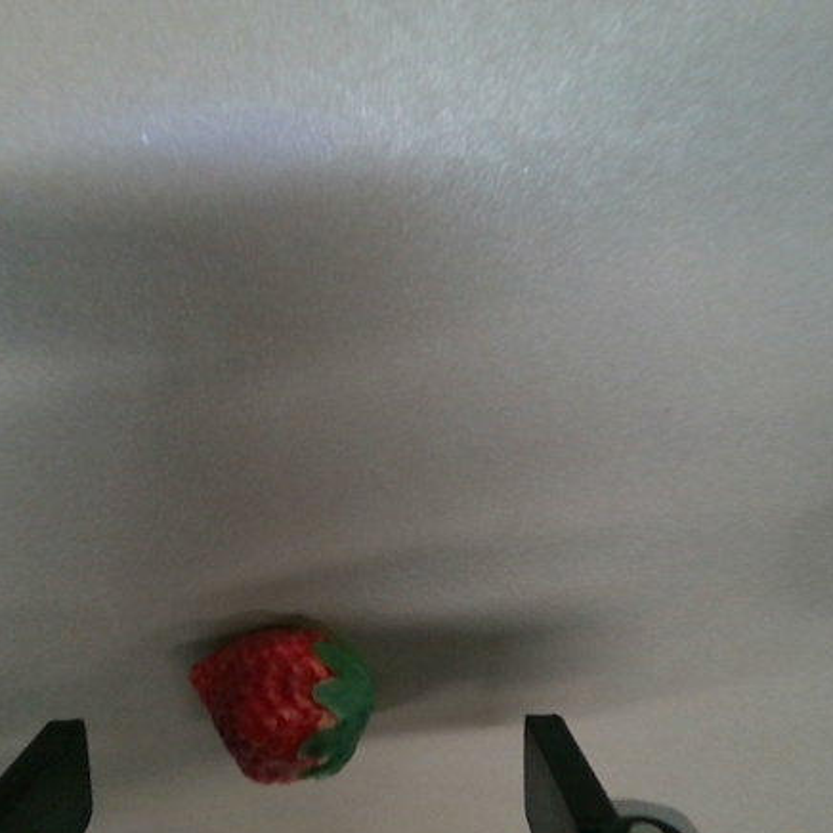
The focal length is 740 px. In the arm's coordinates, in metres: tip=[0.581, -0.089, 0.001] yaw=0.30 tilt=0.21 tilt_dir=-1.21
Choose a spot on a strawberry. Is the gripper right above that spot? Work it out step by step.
Strawberry: pixel (285, 692)
Spot straight below the gripper: (307, 730)
Gap right in the image ≈ -0.004 m
Gap up in the image ≈ 0.014 m
Image right, in the arm's axes = (cos(yaw), sin(yaw)) = (cos(0.30), sin(0.30)) = (0.955, 0.296)
Image up, in the arm's axes = (-sin(yaw), cos(yaw)) = (-0.296, 0.955)
Move = gap right · image right + gap up · image up = -0.004 · (0.955, 0.296) + 0.014 · (-0.296, 0.955) = (-0.008, 0.012) m
Target = tip + move = (0.581, -0.089) + (-0.008, 0.012) = (0.573, -0.077) m
Distance to move = √((-0.008)² + 0.012²) = 0.014 m
Lined up (within 0.02 m)? 0.014 < 0.02, so yes
